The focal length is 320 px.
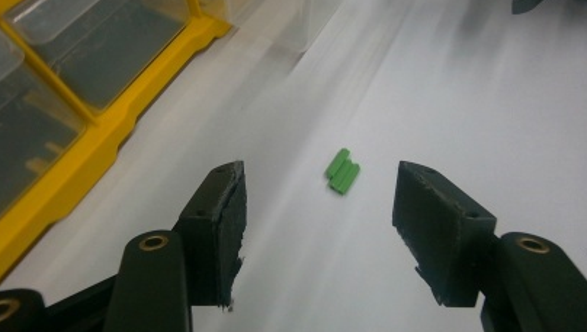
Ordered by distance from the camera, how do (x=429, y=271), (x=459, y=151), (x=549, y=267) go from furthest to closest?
1. (x=459, y=151)
2. (x=429, y=271)
3. (x=549, y=267)

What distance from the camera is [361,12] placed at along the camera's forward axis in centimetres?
30.3

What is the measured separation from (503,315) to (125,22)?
0.815ft

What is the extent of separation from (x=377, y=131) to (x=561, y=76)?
6.88 inches

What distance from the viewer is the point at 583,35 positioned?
0.290m

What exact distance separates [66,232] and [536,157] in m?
0.336

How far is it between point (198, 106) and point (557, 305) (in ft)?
0.798

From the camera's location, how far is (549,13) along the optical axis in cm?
30.3

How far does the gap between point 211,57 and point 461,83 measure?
0.215 meters

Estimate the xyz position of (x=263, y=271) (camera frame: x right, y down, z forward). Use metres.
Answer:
(-0.019, 0.066, 0.196)

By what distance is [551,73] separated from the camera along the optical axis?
0.269m

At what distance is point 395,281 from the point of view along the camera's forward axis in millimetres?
194

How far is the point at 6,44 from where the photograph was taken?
14.9 centimetres

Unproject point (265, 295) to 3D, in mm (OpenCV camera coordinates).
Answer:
(-17, 78, 191)

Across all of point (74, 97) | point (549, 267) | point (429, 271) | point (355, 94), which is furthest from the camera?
point (355, 94)

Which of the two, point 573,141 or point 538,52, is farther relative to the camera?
point 538,52

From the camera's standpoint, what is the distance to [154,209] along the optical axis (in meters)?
0.214

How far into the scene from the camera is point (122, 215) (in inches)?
8.33

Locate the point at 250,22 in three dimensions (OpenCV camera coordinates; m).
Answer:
(-0.035, -0.117, 0.255)

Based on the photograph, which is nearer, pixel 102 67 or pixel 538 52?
pixel 102 67

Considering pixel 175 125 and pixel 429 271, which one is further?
pixel 175 125

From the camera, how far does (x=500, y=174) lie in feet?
0.743

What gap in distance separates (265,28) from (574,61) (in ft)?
0.891
